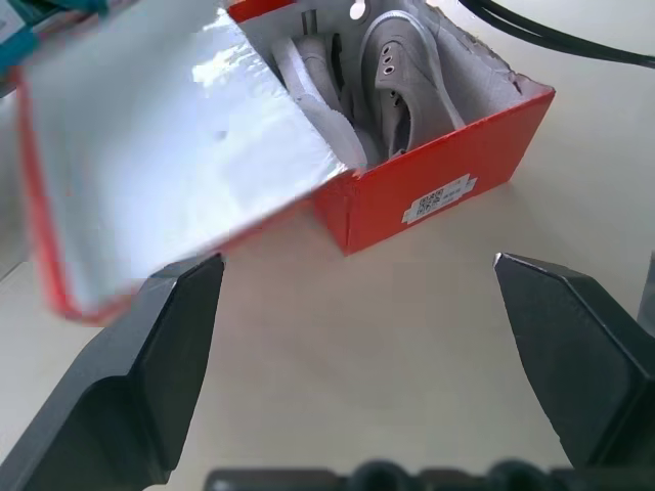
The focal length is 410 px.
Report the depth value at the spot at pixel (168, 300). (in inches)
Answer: 3 in, roughly.
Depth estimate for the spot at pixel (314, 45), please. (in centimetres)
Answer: It's 30 cm away.
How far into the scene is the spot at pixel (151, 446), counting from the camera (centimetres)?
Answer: Its depth is about 7 cm.
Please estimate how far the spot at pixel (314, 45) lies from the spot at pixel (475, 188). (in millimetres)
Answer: 161 mm or so.
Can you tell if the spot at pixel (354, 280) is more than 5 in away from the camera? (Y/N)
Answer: Y.
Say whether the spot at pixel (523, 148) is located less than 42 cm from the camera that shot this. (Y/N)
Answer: Y.
